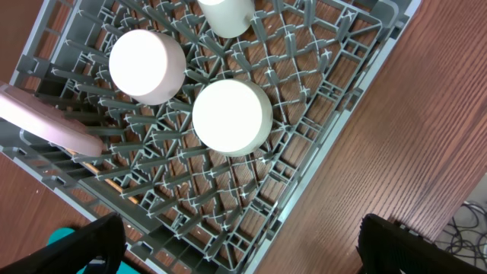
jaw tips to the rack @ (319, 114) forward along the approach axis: 0.30 m
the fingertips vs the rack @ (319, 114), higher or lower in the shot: lower
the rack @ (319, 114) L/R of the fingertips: right
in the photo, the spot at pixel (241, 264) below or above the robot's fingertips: below
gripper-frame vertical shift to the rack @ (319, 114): down 0.06 m
